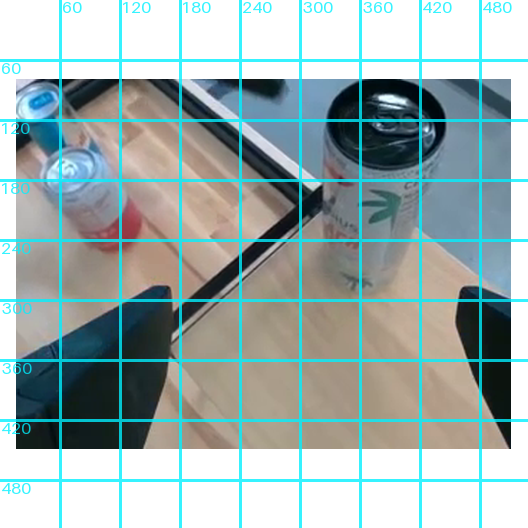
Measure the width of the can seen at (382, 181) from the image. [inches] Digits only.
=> 2.0
